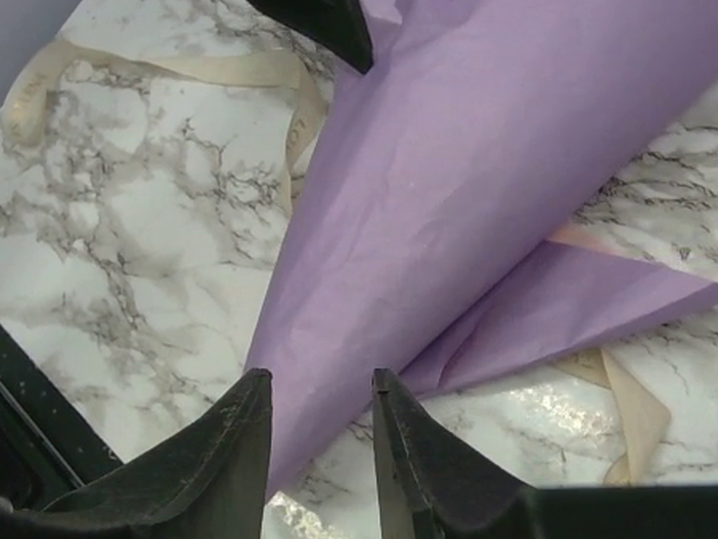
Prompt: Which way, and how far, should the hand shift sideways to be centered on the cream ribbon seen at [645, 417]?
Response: right by 14.4 centimeters

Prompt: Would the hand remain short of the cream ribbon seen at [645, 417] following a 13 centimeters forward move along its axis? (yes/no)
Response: no

